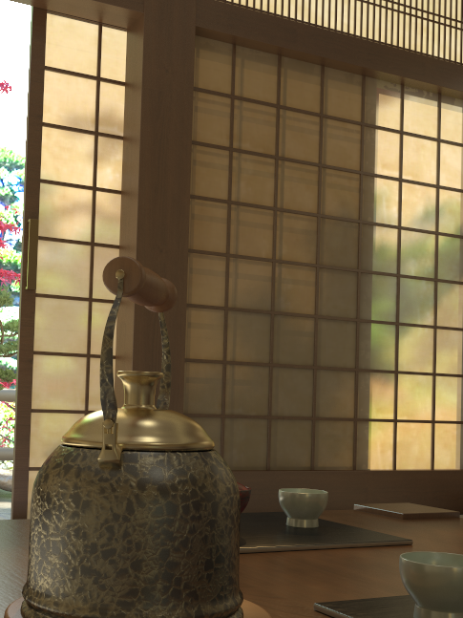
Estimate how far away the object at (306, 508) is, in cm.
127.6
